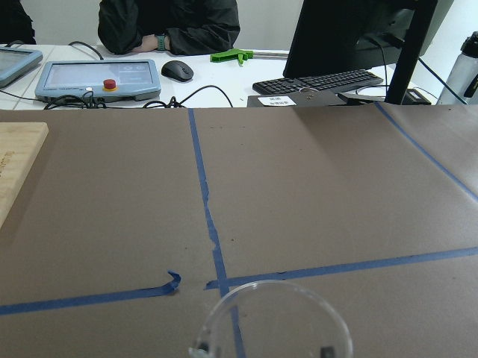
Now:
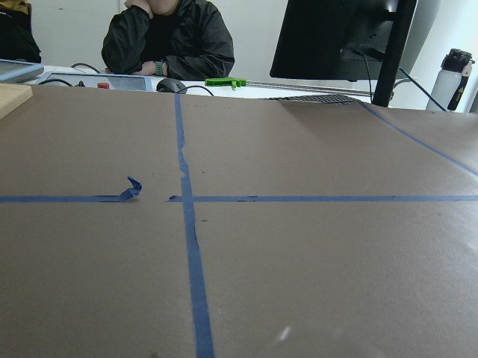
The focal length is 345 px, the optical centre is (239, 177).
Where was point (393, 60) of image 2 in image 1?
[412, 53]
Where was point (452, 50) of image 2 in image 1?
[474, 33]
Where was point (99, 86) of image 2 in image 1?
[106, 85]
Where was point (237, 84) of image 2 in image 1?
[244, 58]
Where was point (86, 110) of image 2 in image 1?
[105, 149]
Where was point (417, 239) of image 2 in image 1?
[434, 317]
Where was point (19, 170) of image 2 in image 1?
[62, 258]
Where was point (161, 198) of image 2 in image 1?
[199, 284]
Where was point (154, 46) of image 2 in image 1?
[153, 16]
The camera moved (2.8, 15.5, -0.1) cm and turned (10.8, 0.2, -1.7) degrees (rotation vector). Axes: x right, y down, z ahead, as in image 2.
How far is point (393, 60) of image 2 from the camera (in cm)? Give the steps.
In image 1: (412, 53)
Lens distortion: small
Corrected for the turn = (412, 53) rotated by (-10.8, -0.2, 1.7) degrees = (405, 128)
Parallax in y = 128 − 60 = 68 px
Pixels from centre = 128 − 177 = -49 px
Depth = (focal length × move down − pixels from centre × move ahead) / parallax = (345 × 15.5 − (-49) × (-0.1)) / 68 = (5347.5 − 4.9) / 68 = 5342.6 / 68 = 78.6 cm
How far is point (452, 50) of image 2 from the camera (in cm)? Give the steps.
In image 1: (474, 33)
Lens distortion: small
Corrected for the turn = (474, 33) rotated by (-10.8, -0.2, 1.7) degrees = (462, 111)
Parallax in y = 111 − 50 = 61 px
Pixels from centre = 111 − 177 = -66 px
Depth = (focal length × move down − pixels from centre × move ahead) / parallax = (345 × 15.5 − (-66) × (-0.1)) / 61 = (5347.5 − 6.6) / 61 = 5340.9 / 61 = 87.6 cm
